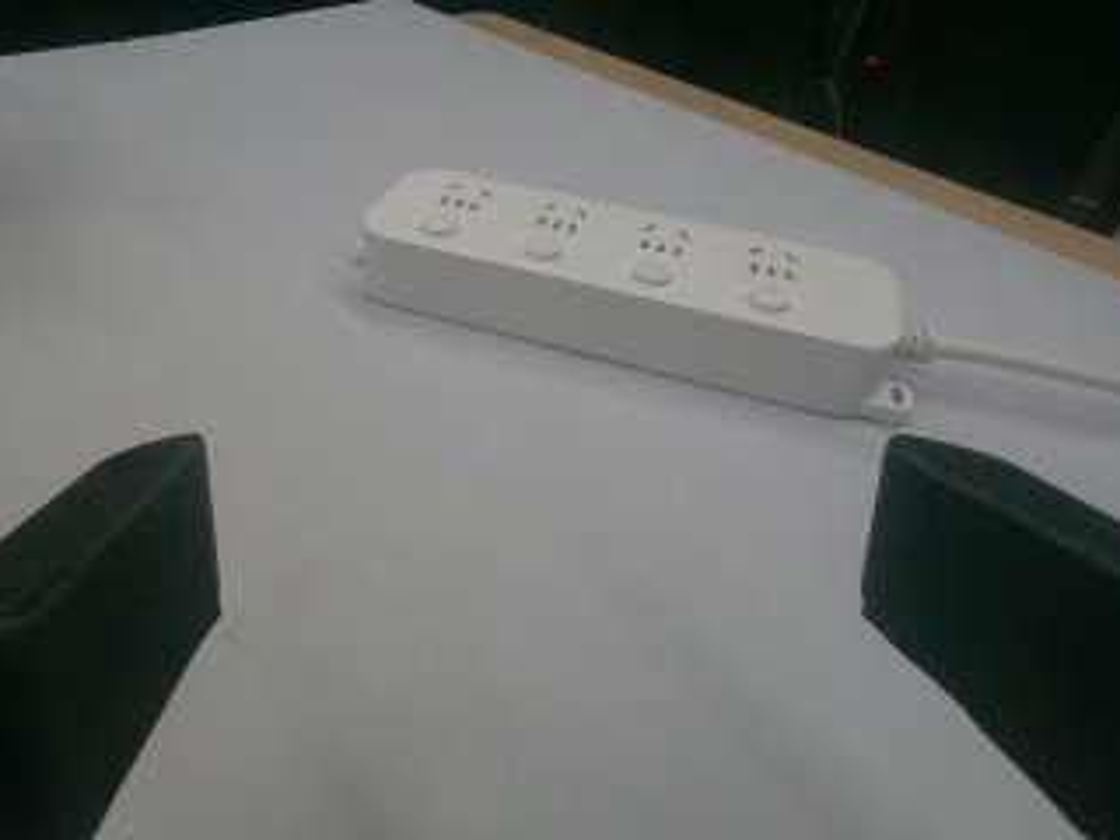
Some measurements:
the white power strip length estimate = 0.191 metres.
